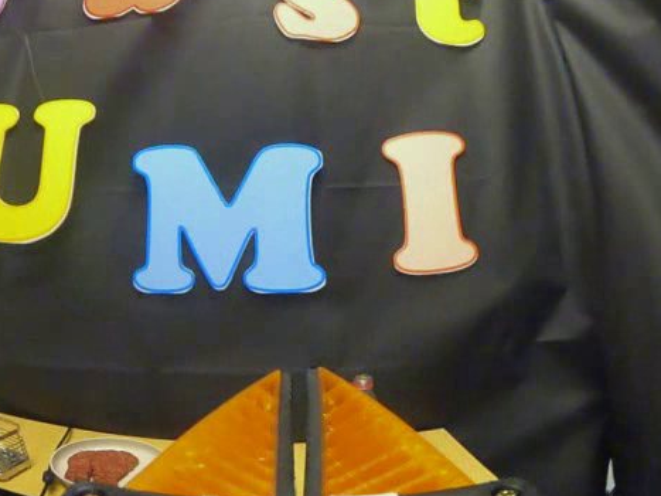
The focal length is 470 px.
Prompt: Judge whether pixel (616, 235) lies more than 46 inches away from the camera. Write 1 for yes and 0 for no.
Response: 0

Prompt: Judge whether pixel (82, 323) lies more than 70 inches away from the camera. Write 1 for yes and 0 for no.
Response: 0

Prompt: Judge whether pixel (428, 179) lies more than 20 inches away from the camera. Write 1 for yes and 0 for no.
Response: 1

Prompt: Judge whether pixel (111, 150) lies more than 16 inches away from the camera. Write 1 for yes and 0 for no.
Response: 1

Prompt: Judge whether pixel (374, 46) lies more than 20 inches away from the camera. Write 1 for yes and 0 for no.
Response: 1

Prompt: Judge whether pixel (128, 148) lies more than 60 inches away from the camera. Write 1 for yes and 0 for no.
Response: 0

